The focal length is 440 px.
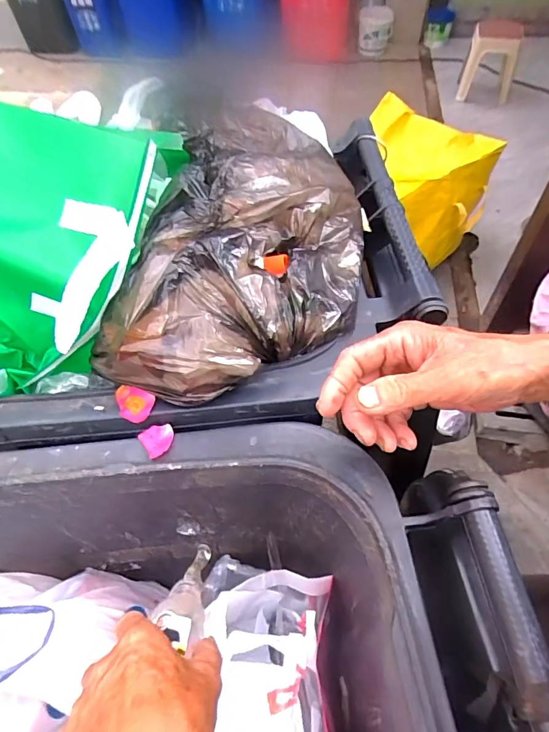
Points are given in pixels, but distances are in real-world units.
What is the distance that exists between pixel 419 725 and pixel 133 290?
0.370m

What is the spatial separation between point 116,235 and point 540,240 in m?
1.514

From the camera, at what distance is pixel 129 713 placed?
0.249 meters

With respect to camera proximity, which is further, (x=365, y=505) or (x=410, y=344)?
(x=365, y=505)

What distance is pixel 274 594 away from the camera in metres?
0.531

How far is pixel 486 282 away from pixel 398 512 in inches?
69.88

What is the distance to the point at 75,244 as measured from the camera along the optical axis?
15.21 inches

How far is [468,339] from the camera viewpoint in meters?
0.301

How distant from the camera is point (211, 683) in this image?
0.284 meters

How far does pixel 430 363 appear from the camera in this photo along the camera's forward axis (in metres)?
0.291

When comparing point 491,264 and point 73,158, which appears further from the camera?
point 491,264

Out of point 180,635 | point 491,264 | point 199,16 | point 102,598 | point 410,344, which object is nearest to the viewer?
point 410,344

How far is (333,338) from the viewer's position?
0.437 m

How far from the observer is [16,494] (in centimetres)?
39.3

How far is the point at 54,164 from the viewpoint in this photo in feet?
1.270

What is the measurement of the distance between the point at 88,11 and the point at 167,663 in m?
2.751

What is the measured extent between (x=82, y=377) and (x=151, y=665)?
0.247 meters

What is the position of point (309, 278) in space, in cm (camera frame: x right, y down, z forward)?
(3.3, -8.2, 41.0)

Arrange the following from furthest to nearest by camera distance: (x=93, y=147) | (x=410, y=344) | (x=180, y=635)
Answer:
(x=93, y=147)
(x=180, y=635)
(x=410, y=344)

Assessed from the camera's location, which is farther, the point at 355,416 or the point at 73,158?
the point at 73,158

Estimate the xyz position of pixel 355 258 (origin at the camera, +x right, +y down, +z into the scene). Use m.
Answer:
(0.087, -0.114, 0.467)

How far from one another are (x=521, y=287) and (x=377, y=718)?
153.1 centimetres

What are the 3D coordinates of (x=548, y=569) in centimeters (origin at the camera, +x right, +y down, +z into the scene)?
(72.0, 53.6, 115.3)
